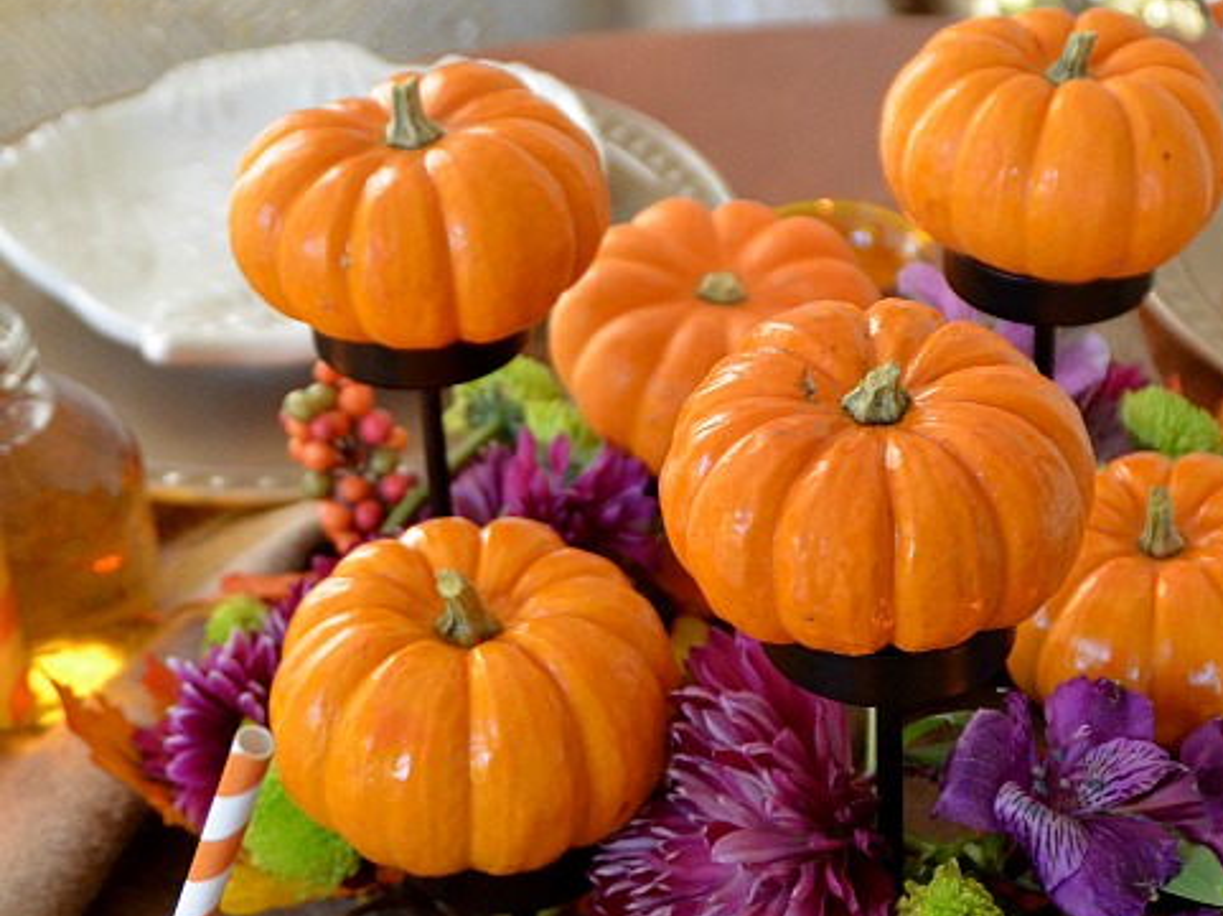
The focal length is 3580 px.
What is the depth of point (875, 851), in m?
0.775
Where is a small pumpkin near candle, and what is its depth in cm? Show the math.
Location: (474, 700)
Edges: (270, 721), (677, 675)
Apparent size = √((677 - 270)² + (721 - 675)²) = 410 px
Physical size ≈ 8.9 cm
Depth = focal length × physical size / apparent size = 3580 × 8.9 / 410 = 77.7 cm
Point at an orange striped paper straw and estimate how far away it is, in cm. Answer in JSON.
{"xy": [197, 904], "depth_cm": 70.6}
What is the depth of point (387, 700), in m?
0.767
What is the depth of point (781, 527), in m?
0.722
